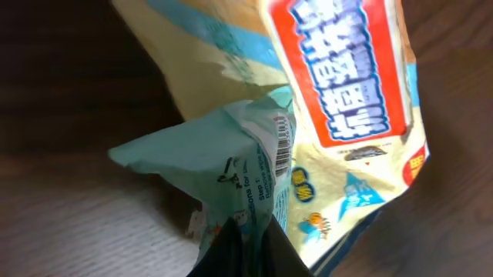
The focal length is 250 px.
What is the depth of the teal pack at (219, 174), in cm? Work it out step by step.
Actual size ~ 5.5 cm
Endpoints: (198, 118), (252, 260)
Size in pixels = sqrt((252 - 198)**2 + (260 - 118)**2) = 152 px
Distance from the camera = focal length * actual size / size in pixels = 250 * 5.5 / 152 = 9.0 cm
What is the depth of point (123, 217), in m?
0.13
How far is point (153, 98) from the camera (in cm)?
13.3
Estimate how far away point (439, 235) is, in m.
0.27
